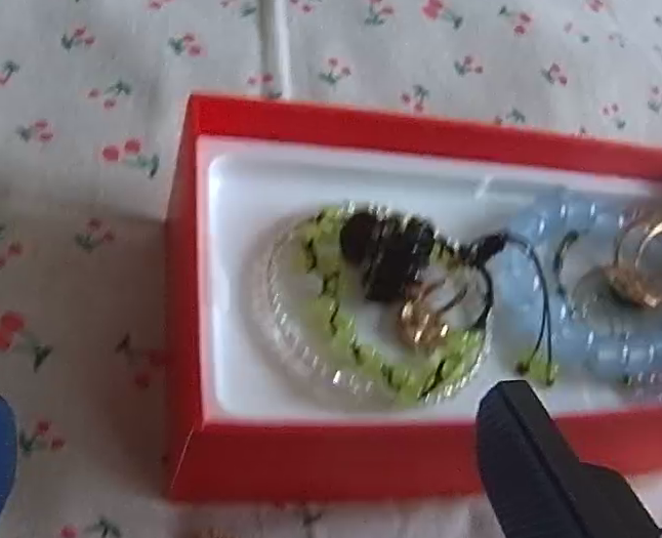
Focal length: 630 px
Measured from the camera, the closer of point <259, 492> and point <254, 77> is point <259, 492>.
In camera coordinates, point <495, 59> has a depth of 30.7cm.
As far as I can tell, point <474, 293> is 20.3cm from the camera.
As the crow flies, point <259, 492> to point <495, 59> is 20.9cm.
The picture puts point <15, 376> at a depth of 18.9cm.
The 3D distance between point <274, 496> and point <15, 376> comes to 7.6cm.
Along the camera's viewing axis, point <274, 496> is 18.7cm out.
